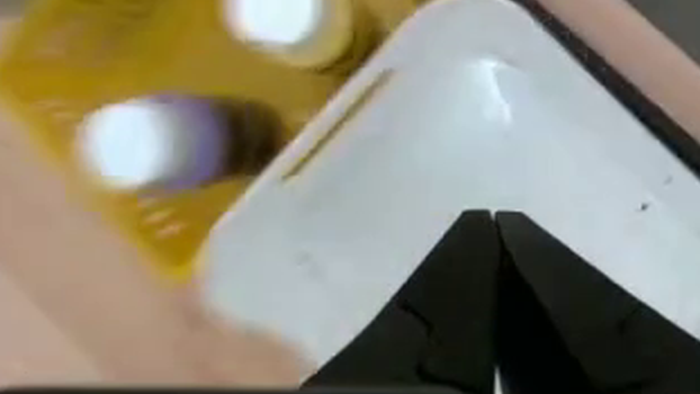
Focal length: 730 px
Does the cylindrical bottle at (158, 142) span less than 0.02 metres in width? Write 1 for yes and 0 for no.

0

Identify the direction, left or right, in which the cylindrical bottle at (158, 142) must move to be horizontally centred in the picture.

right

